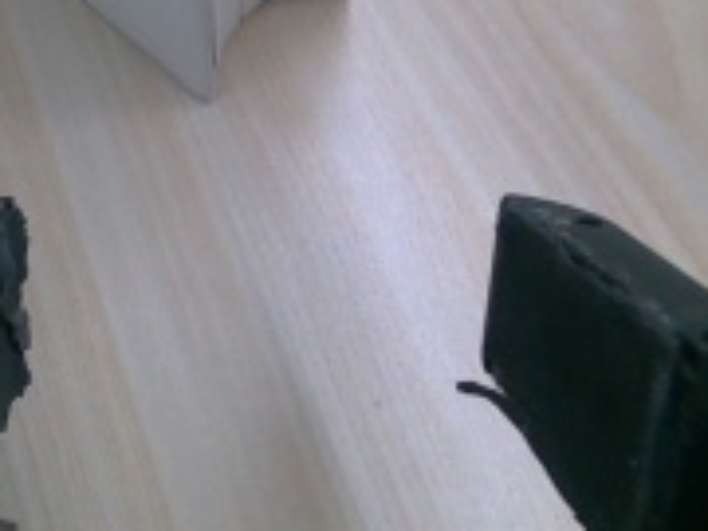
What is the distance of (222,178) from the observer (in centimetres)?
18.4

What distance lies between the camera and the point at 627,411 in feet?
0.279

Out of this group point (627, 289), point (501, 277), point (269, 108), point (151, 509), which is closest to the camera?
point (627, 289)

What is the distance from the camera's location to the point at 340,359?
0.178 metres

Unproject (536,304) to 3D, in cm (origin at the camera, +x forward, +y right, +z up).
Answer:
(9.8, 1.9, -0.4)

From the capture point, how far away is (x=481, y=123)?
19.6 cm

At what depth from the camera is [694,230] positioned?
0.645 ft

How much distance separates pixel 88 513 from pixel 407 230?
0.286 ft

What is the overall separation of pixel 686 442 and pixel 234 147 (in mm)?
126

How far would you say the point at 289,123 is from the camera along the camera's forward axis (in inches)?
7.47

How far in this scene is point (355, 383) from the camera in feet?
0.582

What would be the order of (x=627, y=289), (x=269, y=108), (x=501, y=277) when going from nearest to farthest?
(x=627, y=289) → (x=501, y=277) → (x=269, y=108)

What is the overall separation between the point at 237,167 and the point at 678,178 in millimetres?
94

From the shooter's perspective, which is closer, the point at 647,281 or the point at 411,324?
the point at 647,281

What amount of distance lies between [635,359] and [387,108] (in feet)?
0.395

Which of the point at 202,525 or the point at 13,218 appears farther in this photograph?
the point at 202,525

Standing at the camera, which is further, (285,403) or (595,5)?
(595,5)

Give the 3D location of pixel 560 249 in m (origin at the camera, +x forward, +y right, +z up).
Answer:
(0.094, 0.020, 0.002)

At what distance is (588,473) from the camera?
0.092 metres

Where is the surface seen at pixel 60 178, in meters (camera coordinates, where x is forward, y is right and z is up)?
(0.179, -0.064, 0.019)

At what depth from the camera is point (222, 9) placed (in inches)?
6.69

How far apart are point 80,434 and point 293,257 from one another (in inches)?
2.24
